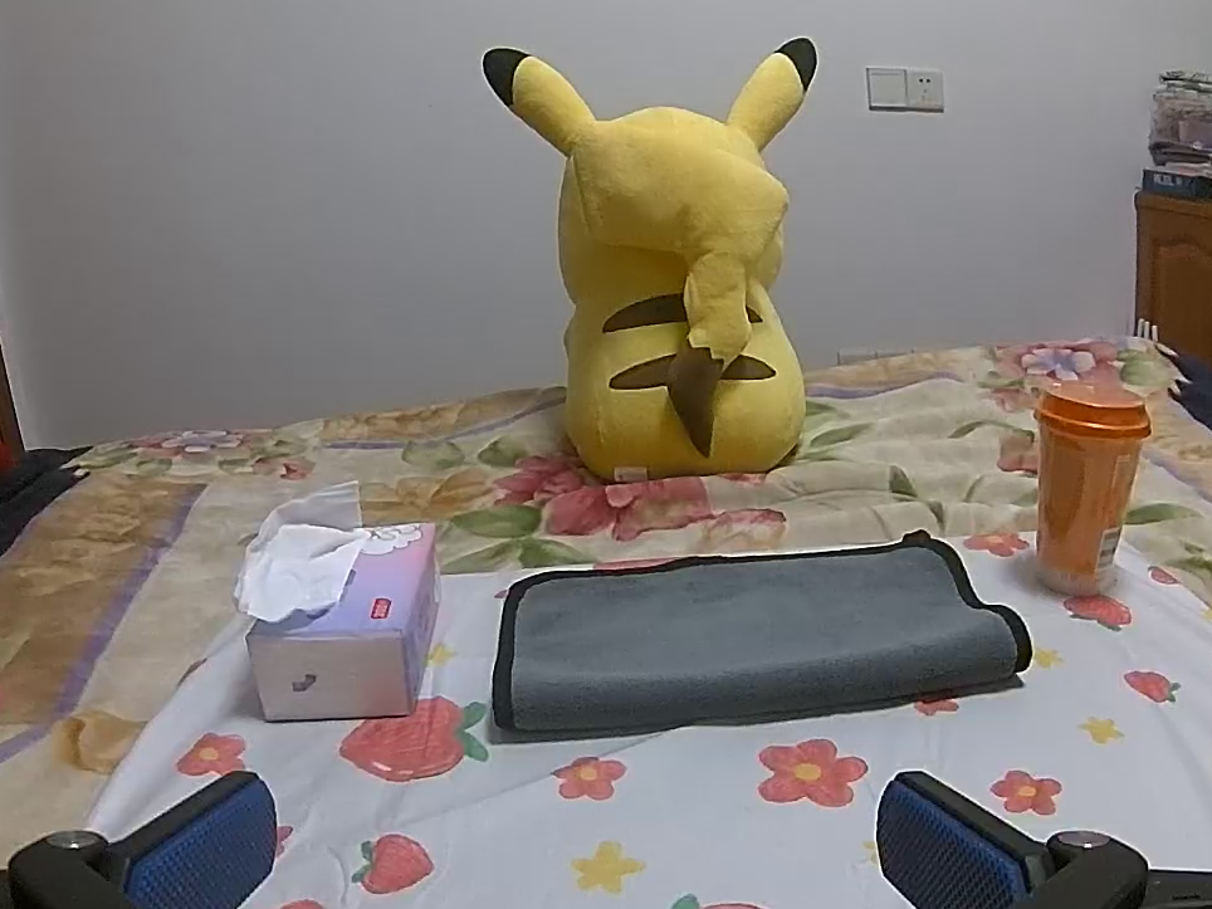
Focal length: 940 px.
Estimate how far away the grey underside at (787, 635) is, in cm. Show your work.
Physical span ≈ 28.5 cm
Opposite edges: (509, 662), (1000, 615)
Span in pixels = √((1000 - 509)² + (662 - 615)²) = 493 px
Depth = focal length × physical span / span in pixels = 940 × 28.5 / 493 = 54.3 cm
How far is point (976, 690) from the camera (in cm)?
49.3
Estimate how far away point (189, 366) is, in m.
1.81
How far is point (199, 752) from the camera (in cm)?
47.9
